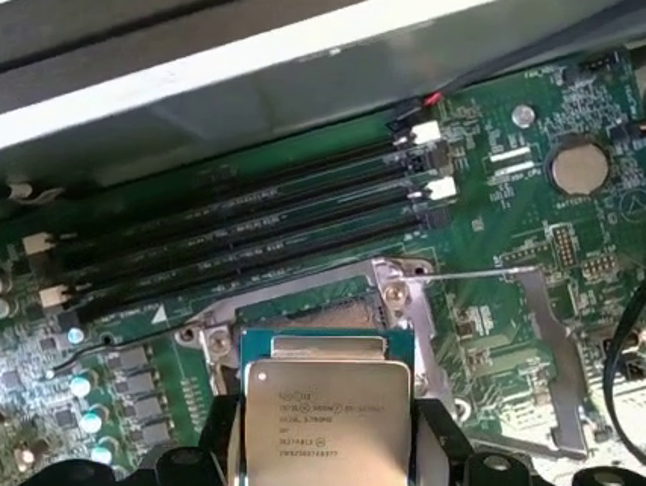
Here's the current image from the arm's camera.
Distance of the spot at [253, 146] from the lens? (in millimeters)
232 mm

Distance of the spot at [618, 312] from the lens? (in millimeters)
237 mm

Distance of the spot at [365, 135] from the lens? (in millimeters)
230 mm

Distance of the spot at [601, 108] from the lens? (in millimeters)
233 mm

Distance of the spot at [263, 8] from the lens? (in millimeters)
79 mm

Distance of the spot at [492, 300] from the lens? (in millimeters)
236 mm

